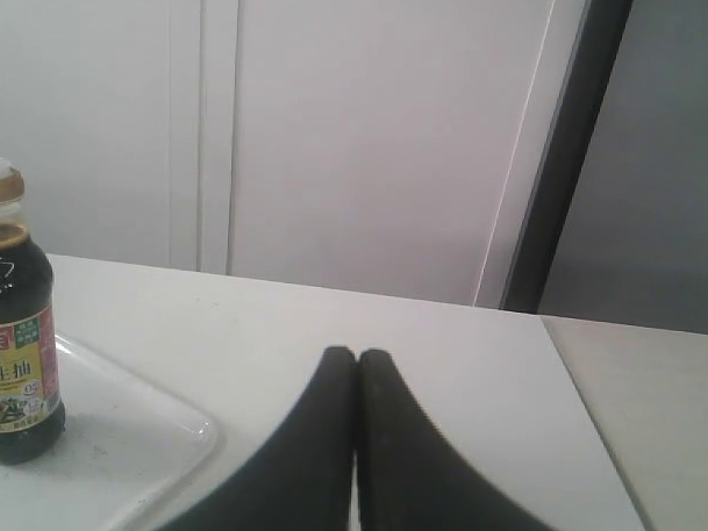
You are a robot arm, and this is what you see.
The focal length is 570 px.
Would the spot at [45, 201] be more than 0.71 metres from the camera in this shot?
Yes.
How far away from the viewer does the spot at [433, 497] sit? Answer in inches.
Maybe 2.7 inches.
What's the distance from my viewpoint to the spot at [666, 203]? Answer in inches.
It's 41.2 inches away.
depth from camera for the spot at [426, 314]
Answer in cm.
Roughly 73.4 centimetres.
